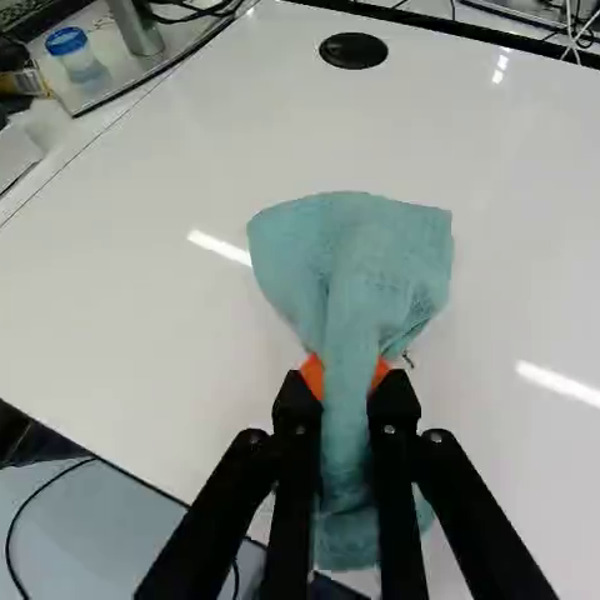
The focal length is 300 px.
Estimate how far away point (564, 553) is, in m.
0.164
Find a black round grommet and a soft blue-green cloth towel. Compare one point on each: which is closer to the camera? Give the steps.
Black round grommet: pixel (346, 50), depth ≈ 37.9 cm
Soft blue-green cloth towel: pixel (351, 265), depth ≈ 16.5 cm
Comparison: 16.5 < 37.9
Answer: soft blue-green cloth towel
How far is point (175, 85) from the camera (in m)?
0.349
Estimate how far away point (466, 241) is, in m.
0.254
